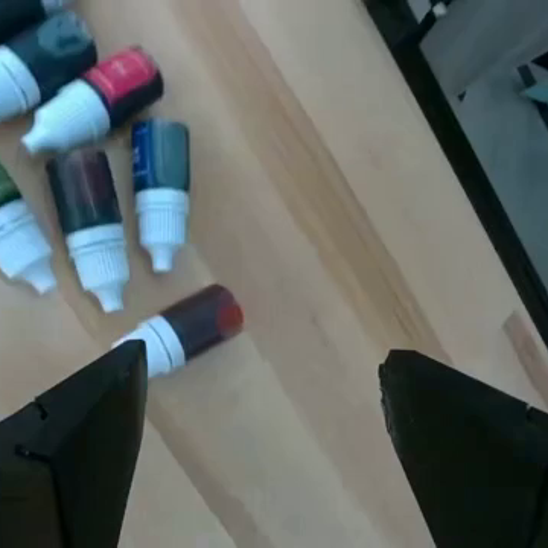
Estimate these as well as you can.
Along the approach direction, how far is the red-brown vial @ column 187, row 326 past the fingertips? -> Around 1.6 in forward.
Is the robot's tool lined up with the red-brown vial @ column 187, row 326, allowing 0.4 in of error? Write 1 for yes and 0 for no. -> 0
